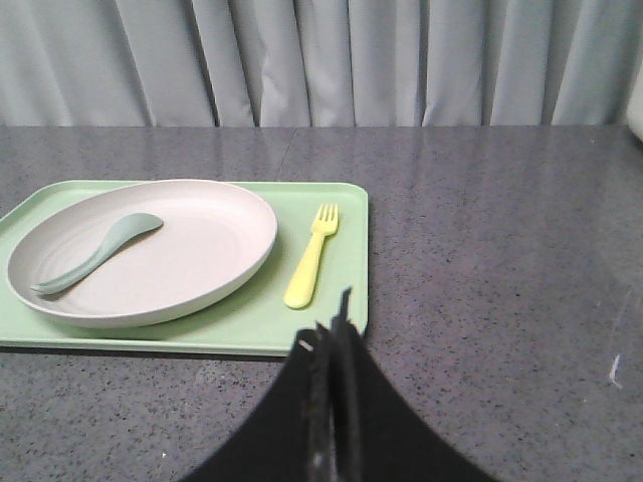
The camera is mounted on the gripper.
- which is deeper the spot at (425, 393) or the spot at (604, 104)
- The spot at (604, 104)
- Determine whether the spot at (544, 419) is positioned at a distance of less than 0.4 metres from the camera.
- Yes
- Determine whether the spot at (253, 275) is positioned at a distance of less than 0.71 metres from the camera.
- Yes
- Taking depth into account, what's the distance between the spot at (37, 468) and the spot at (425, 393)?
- About 0.233 metres
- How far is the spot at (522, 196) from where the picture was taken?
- About 0.546 metres
